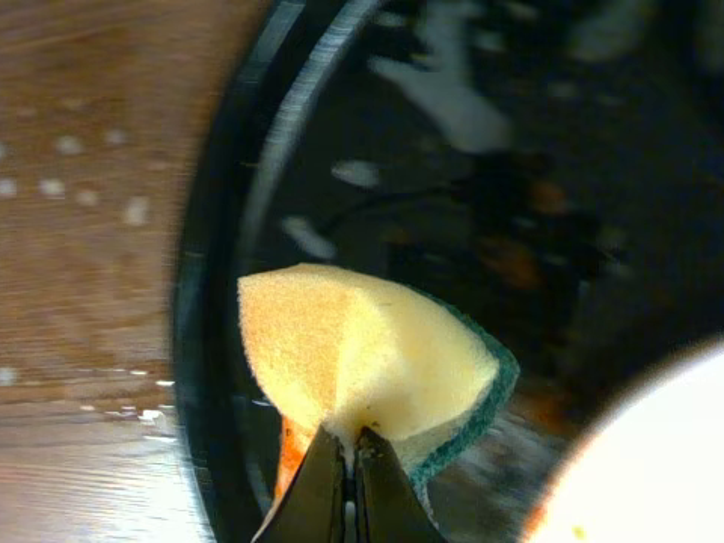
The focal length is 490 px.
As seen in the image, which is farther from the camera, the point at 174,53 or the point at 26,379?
the point at 26,379

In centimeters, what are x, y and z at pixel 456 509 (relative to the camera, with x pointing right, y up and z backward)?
(3.2, -8.0, -16.5)

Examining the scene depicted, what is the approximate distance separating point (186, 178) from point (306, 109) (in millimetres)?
53

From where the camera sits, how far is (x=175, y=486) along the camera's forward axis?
0.659 feet

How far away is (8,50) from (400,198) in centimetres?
17.0

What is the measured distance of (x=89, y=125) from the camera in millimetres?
186

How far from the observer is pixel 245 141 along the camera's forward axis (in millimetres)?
164

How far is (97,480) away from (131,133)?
150 millimetres

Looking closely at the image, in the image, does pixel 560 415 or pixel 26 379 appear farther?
pixel 26 379

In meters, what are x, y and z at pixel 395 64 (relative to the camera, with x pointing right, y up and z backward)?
(0.010, 0.063, -0.148)

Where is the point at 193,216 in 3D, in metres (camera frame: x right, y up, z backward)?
(-0.060, 0.020, -0.173)

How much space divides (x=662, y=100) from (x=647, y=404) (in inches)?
3.33

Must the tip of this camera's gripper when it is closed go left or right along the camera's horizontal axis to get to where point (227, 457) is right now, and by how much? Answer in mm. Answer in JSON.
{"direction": "left", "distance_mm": 48}

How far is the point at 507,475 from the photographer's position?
15.8cm

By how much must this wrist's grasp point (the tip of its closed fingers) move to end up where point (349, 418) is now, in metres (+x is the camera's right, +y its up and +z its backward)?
(0.000, 0.009, 0.011)

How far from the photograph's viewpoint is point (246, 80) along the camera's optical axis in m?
0.161

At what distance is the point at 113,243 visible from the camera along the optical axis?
0.625ft

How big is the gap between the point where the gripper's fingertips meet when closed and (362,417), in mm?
15

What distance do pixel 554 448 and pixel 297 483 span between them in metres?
0.112

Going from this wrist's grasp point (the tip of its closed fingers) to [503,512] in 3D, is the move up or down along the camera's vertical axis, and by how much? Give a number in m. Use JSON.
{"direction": "down", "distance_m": 0.045}

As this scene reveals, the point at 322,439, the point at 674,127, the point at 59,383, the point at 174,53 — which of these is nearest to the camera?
the point at 322,439

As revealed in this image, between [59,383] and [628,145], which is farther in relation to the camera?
[59,383]

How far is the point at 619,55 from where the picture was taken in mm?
132

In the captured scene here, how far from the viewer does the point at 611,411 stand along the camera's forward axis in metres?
0.147

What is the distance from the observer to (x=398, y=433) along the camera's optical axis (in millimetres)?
83

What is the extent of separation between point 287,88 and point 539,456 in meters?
0.142

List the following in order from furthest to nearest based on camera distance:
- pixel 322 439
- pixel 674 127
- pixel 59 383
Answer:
pixel 59 383, pixel 674 127, pixel 322 439
